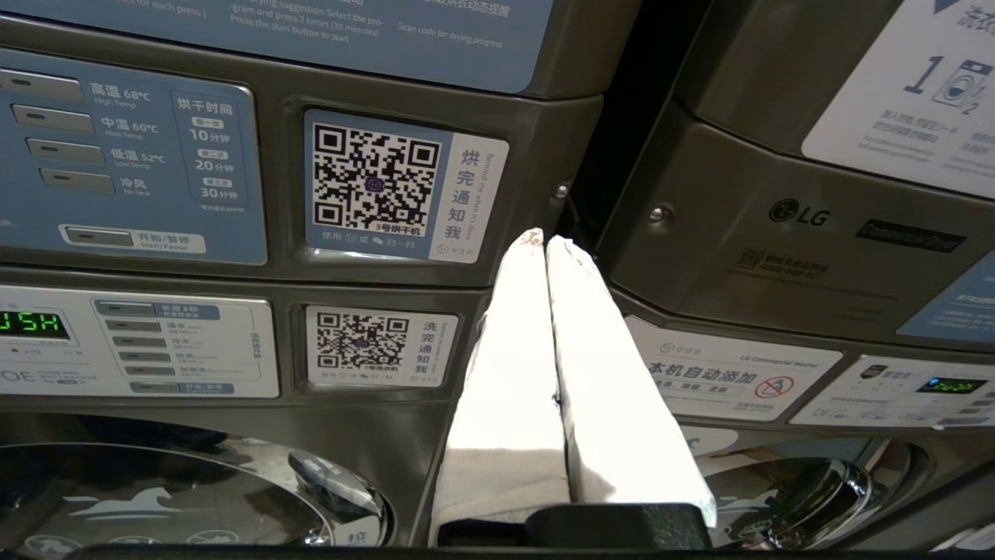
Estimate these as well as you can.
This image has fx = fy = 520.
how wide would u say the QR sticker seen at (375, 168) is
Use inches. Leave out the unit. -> 2.4
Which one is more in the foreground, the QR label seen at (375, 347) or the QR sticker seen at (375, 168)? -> QR sticker
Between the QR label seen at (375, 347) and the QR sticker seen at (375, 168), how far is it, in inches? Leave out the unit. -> 5.7
